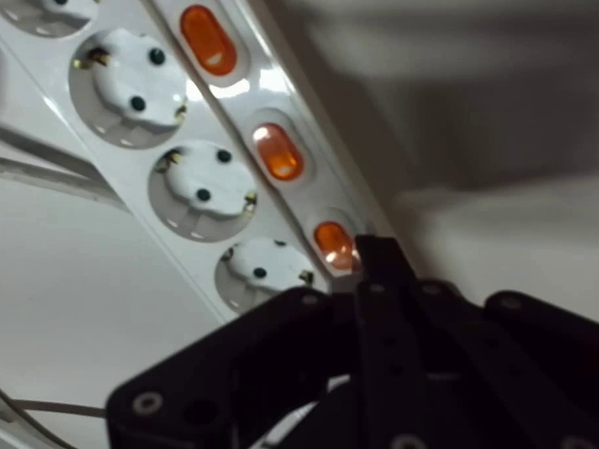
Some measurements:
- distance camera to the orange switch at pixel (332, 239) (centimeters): 17
